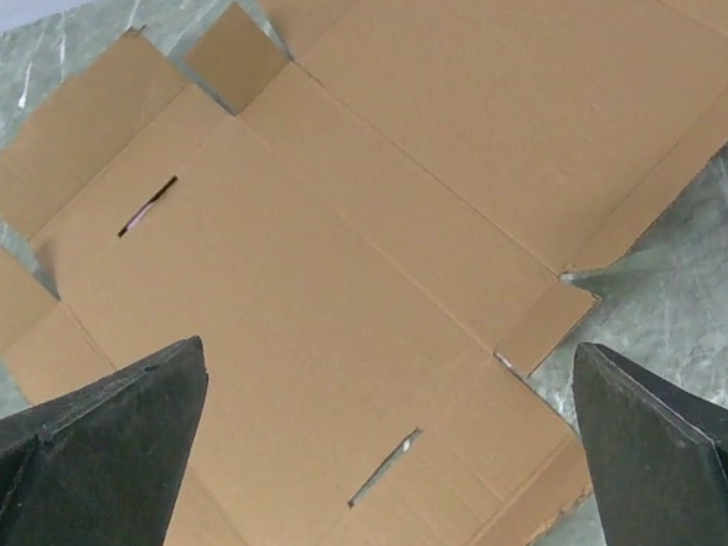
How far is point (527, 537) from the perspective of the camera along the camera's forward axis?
0.33m

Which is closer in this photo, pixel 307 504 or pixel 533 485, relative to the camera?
pixel 533 485

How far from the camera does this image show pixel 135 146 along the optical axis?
0.52 metres

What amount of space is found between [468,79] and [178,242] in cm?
23.9

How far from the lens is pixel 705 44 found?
0.38 meters

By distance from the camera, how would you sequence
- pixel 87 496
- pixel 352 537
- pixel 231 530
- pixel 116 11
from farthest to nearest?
pixel 116 11
pixel 231 530
pixel 352 537
pixel 87 496

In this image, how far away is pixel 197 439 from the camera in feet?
1.38

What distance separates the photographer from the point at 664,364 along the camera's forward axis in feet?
1.09

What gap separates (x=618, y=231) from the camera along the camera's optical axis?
359 mm

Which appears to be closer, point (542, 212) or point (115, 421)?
point (115, 421)

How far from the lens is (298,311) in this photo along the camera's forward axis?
424mm

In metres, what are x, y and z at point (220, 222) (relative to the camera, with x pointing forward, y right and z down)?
(0.470, -0.102, -0.036)

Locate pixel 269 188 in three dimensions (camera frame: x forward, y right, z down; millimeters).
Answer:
(464, -67, -60)

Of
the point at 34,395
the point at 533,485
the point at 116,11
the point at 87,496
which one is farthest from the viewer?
the point at 116,11

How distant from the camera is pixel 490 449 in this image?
13.84 inches

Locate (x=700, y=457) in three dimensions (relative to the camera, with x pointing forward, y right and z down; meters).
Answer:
(0.079, 0.044, 0.024)

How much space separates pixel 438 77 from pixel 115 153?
26.3 cm

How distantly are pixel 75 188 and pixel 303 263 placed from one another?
0.694ft

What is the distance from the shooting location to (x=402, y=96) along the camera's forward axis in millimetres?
447

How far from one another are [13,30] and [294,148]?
1.186ft

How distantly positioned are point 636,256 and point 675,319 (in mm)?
43

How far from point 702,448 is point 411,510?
30.0 cm

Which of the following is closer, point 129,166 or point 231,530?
point 231,530
